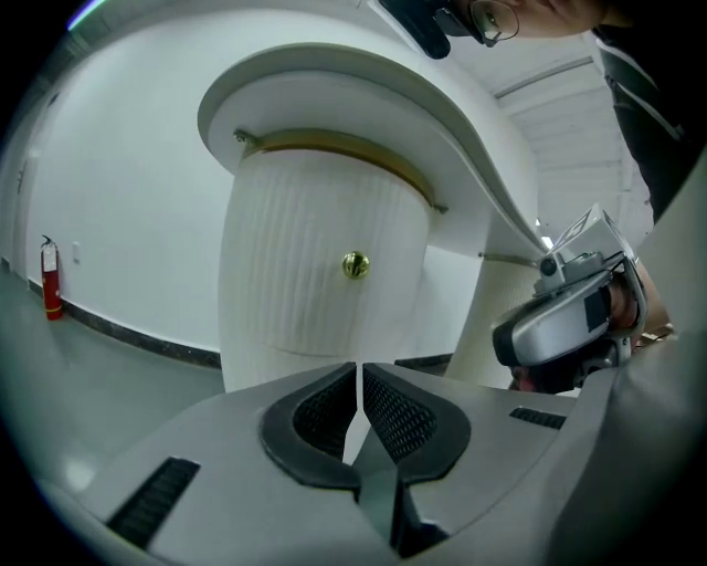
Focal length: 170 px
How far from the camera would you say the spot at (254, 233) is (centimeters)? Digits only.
16
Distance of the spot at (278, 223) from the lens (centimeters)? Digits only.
16
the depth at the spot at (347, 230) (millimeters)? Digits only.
169
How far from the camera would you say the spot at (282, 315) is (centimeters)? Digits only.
17
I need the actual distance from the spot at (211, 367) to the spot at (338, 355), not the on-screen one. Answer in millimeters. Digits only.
766
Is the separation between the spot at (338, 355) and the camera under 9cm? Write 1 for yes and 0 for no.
0
